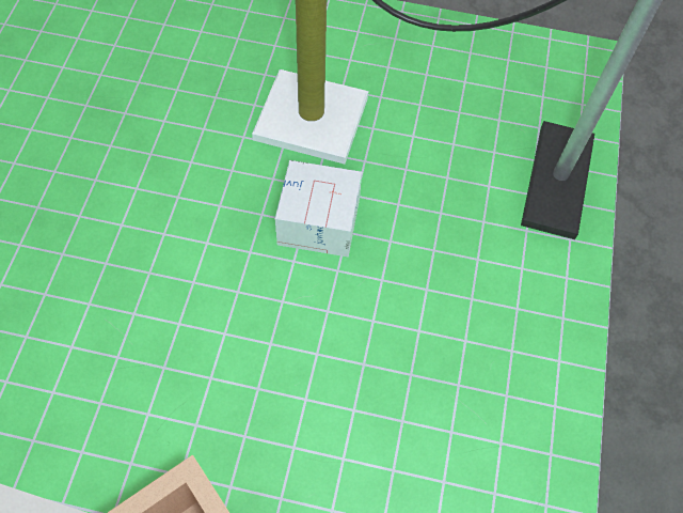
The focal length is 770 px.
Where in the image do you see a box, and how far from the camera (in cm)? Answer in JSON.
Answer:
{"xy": [318, 208], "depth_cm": 68.1}

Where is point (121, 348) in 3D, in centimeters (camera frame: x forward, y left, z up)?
(66.7, 19.2, -8.0)

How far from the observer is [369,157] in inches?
30.29

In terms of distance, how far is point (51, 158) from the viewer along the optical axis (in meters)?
0.756

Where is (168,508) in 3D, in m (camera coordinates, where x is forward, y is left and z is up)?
(0.567, 0.128, -0.186)

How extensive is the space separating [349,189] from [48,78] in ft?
1.170

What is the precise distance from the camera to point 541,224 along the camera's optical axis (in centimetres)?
72.5

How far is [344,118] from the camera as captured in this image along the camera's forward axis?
0.772 metres

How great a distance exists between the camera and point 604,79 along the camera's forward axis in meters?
0.620

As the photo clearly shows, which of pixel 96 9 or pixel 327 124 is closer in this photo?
pixel 327 124

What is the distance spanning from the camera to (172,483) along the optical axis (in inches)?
21.38

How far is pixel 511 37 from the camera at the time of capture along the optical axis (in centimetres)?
85.0

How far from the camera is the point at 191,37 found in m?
0.835

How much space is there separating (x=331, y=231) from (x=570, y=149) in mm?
234

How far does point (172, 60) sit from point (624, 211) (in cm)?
104.9

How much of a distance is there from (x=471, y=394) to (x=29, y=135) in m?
0.501

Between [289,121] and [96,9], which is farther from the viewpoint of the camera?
[96,9]
